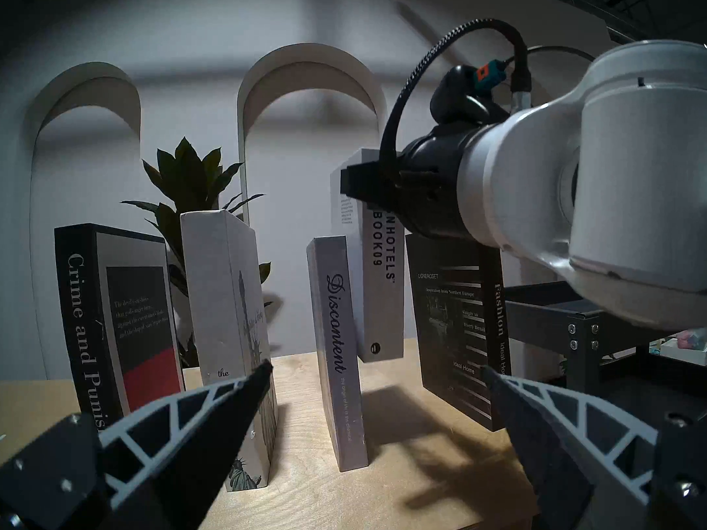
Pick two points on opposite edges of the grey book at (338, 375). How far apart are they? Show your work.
Physical size ≈ 23.8 cm
Opposite edges: (325, 237), (348, 469)
Apparent size = √((348 − 325)² + (469 − 237)²) = 233 px
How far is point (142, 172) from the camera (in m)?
1.51
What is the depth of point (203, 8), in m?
1.39
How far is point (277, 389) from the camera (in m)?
0.56
